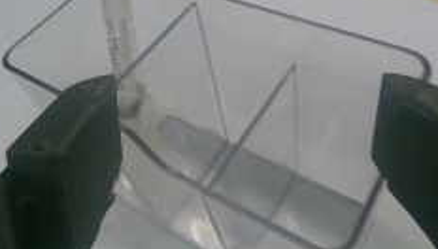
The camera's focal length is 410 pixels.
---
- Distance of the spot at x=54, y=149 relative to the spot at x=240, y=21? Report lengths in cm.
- ~9.6 cm
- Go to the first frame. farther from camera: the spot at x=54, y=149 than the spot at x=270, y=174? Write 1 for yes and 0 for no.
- 0
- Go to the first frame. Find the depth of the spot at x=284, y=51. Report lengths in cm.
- ~14.6 cm
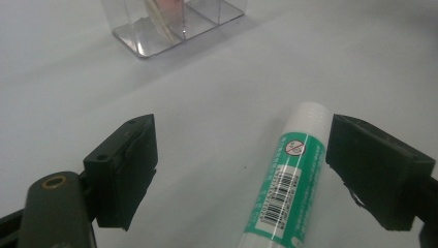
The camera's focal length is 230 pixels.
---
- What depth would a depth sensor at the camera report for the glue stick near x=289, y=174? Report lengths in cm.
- ~10.8 cm
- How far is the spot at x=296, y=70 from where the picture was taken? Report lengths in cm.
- ~19.0 cm
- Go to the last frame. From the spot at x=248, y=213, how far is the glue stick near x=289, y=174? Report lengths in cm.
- ~3.1 cm
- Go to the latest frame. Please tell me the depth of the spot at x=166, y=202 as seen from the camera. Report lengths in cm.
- ~11.8 cm
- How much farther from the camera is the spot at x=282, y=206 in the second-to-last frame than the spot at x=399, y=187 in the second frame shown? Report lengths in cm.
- 13.9 cm
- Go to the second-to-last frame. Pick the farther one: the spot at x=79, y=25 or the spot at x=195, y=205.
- the spot at x=79, y=25
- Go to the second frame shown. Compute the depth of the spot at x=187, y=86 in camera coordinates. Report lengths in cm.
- ~17.1 cm
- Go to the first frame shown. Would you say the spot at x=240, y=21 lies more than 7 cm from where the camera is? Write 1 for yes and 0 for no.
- 1
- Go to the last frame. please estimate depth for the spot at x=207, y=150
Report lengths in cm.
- ~13.8 cm
